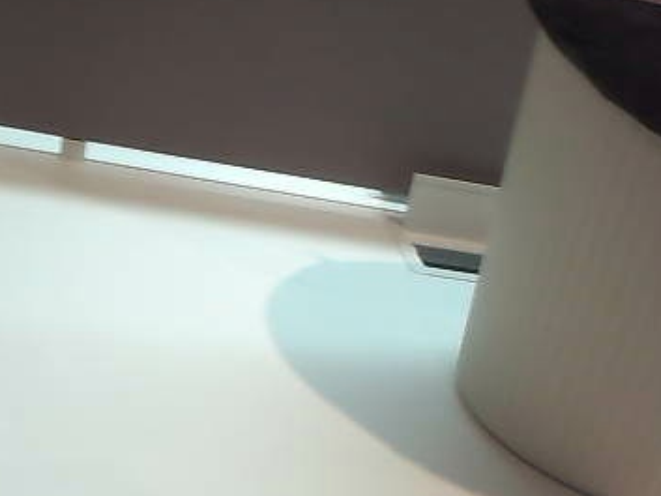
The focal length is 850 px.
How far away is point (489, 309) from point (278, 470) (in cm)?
16.0

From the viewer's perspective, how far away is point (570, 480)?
0.460 metres

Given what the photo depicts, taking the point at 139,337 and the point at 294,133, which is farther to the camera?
the point at 294,133

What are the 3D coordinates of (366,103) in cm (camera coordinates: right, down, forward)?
(3.3, -13.3, 78.8)

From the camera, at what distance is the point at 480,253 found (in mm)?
779

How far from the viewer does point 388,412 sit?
0.491 metres

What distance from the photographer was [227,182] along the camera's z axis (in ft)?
2.661

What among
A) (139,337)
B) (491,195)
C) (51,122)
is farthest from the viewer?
(491,195)

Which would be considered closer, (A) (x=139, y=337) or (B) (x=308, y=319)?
(A) (x=139, y=337)

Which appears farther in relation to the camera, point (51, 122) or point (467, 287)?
point (51, 122)

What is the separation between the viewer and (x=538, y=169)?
1.477 feet

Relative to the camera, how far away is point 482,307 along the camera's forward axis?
0.507 metres

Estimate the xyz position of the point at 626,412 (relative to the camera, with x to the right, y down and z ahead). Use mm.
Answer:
(147, 82, 434)

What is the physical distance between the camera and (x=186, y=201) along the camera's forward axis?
29.27 inches

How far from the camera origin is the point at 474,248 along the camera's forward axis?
0.788 metres

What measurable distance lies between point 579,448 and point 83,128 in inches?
20.44

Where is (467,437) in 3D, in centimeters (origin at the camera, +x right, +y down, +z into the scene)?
(7.7, 10.7, 48.6)

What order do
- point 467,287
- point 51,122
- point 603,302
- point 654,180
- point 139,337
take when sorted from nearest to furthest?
1. point 654,180
2. point 603,302
3. point 139,337
4. point 467,287
5. point 51,122

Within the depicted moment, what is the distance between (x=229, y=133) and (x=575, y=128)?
42.1 cm

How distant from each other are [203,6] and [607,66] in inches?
16.97

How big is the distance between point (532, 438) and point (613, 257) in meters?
0.114

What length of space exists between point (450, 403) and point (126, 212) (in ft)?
1.048

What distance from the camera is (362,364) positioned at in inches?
21.15
